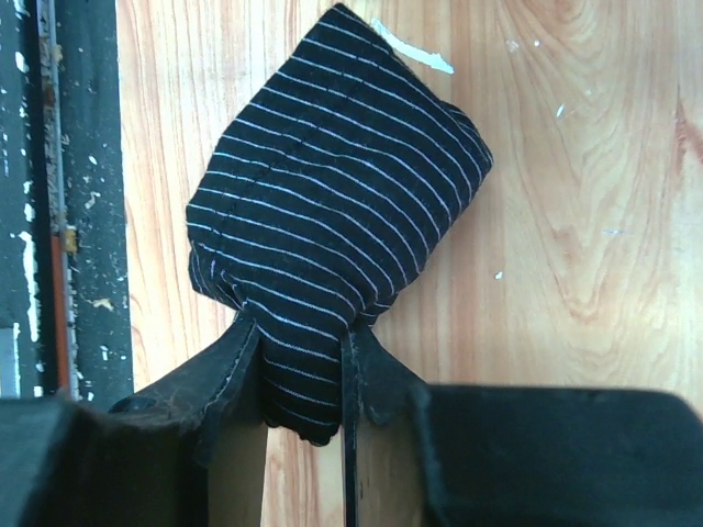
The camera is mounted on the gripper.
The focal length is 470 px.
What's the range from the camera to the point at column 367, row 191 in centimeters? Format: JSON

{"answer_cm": 12.3}

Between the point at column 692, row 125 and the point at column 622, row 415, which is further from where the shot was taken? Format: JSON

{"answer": "point at column 692, row 125"}

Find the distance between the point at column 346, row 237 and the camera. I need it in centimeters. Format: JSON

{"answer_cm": 12.2}

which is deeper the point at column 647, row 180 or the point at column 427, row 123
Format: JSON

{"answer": "point at column 647, row 180"}

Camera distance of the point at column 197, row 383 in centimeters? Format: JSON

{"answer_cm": 8.3}

